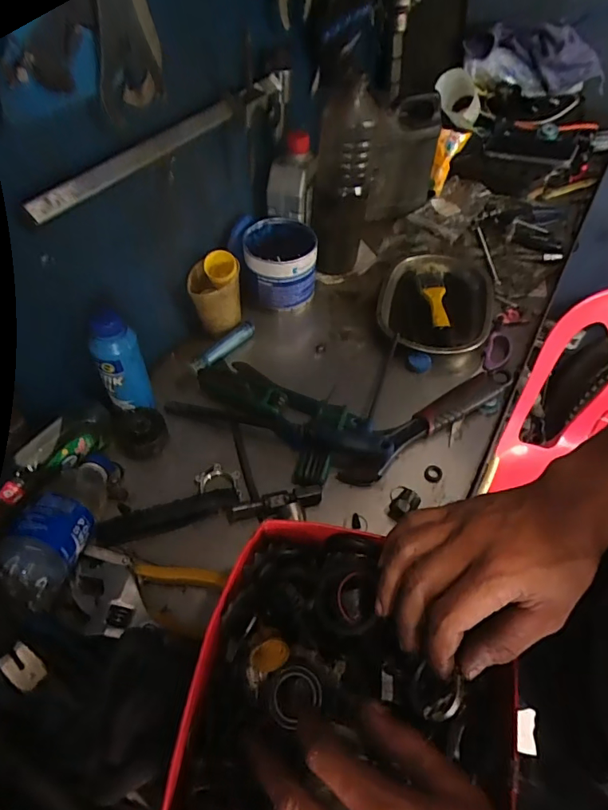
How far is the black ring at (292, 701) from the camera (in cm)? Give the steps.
Edge pixels: (293, 663), (293, 730)
Real size ~ 4.5 cm
Apparent size = 730 - 663 = 67 px
Focal length ~ 470 px
Depth = focal length * real size / apparent size = 470 * 4.5 / 67 = 31.6 cm
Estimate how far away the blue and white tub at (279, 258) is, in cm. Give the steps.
Edge pixels: (278, 217), (278, 311)
Real size ~ 13.6 cm
Apparent size = 311 - 217 = 94 px
Depth = focal length * real size / apparent size = 470 * 13.6 / 94 = 68.0 cm
